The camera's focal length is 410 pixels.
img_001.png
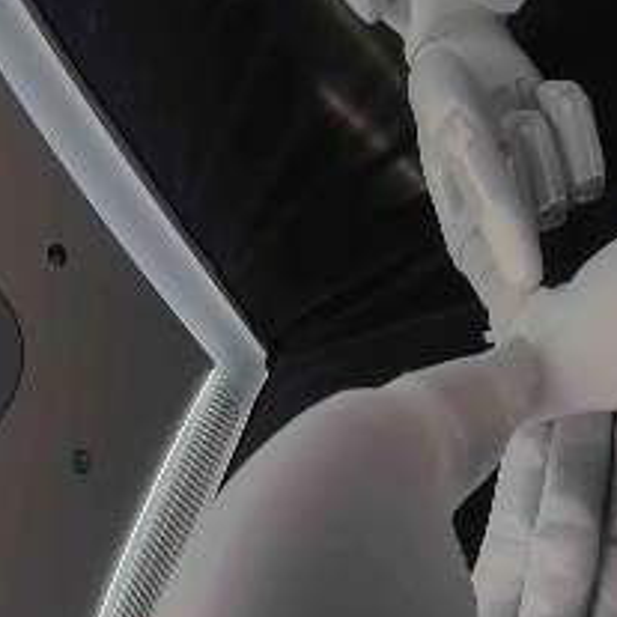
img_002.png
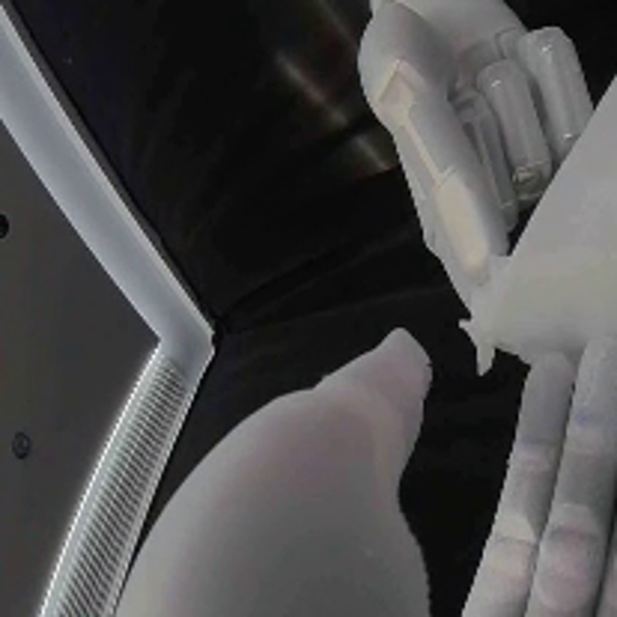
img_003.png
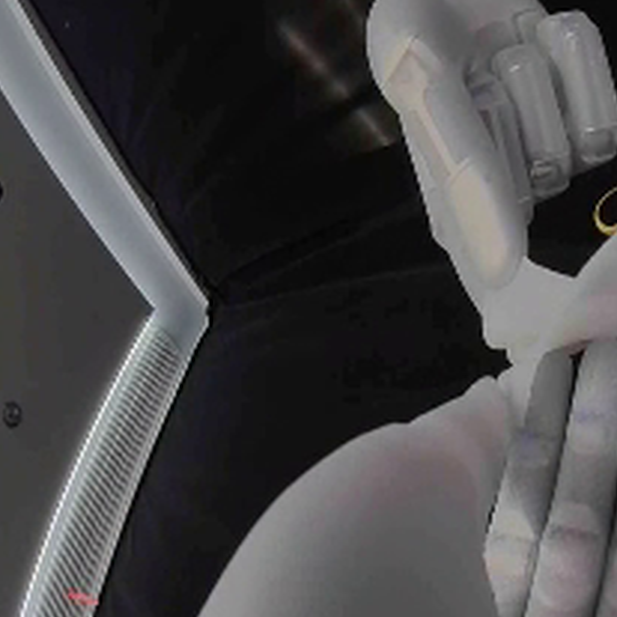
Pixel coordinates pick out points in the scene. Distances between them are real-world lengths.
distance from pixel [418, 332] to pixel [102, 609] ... 1.25 meters
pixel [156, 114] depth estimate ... 1.36 meters
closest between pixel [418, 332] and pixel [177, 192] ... pixel [418, 332]
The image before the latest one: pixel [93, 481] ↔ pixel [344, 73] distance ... 1.22 meters
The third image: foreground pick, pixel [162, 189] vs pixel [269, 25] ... pixel [269, 25]
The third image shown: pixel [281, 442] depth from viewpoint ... 1.06 meters
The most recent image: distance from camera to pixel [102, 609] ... 1.16 meters
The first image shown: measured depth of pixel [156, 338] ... 1.49 meters
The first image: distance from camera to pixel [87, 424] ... 1.23 meters
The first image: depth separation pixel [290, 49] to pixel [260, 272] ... 0.55 meters
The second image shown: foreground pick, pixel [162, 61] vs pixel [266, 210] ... pixel [162, 61]
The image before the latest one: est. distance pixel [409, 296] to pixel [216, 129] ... 0.73 meters
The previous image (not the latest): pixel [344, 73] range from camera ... 1.05 meters
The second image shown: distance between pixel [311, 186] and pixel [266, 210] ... 0.19 meters
